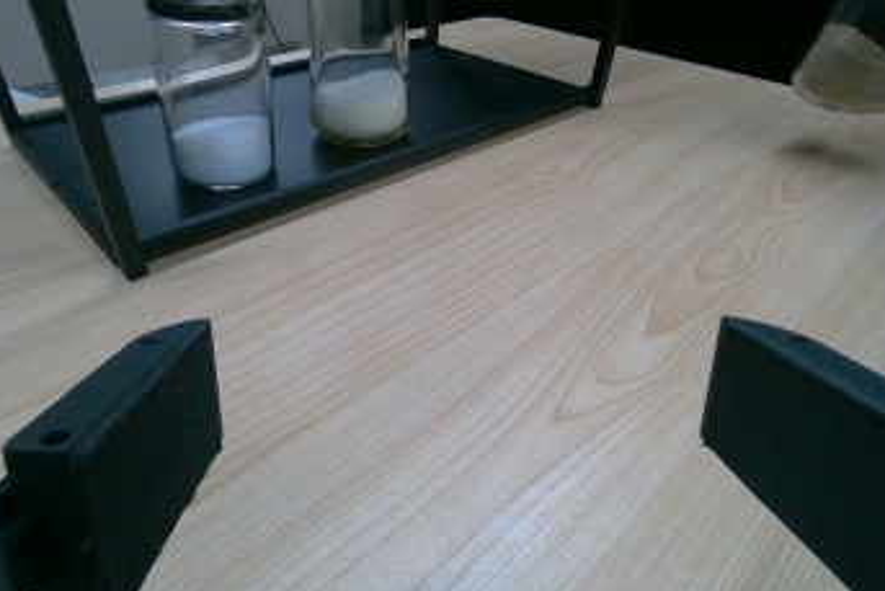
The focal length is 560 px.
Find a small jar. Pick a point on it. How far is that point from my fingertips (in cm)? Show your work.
Where the fingertips would meet: pixel (451, 342), depth ~ 11.2 cm
Small jar: pixel (212, 68), depth ~ 28.0 cm
Ahead = object depth - fingertip depth = 28.0 - 11.2 = 16.8 cm
Right of the fingertips ~ -10.4 cm
Down from the fingertips ~ -12.8 cm
Total distance = sqrt(ahead**2 + right**2 + down**2) = sqrt(16.8**2 + (-10.4)**2 + (-12.8)**2) = 23.5 cm
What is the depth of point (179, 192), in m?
0.315
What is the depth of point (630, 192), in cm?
35.3
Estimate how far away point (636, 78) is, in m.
0.553
